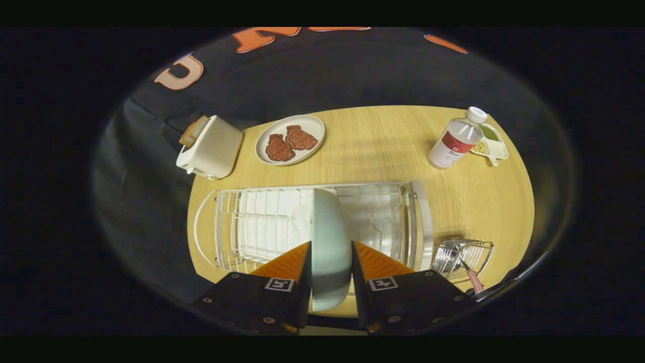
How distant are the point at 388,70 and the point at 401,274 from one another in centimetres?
48.1

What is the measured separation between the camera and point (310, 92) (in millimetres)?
423

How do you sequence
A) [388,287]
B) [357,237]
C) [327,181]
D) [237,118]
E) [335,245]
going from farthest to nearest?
[237,118], [327,181], [357,237], [335,245], [388,287]

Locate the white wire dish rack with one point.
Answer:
(242, 227)

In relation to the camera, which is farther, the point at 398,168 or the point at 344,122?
the point at 344,122

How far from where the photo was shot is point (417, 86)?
1.068 ft

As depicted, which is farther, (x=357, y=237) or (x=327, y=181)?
(x=327, y=181)

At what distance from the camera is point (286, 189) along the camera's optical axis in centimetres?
36.2

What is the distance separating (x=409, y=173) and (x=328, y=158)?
182 mm

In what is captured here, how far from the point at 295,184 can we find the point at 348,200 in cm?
13.3

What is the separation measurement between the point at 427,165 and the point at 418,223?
0.139m

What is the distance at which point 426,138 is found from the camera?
30.9 centimetres

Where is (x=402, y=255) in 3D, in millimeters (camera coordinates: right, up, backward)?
(139, -144, -260)

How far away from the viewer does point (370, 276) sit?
0.083 metres

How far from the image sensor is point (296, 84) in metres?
0.392

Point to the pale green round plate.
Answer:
[327, 237]

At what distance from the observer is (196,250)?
1.410 feet

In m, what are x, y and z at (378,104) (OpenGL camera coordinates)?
(0.157, 0.291, -0.426)

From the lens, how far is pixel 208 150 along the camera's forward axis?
0.344 m
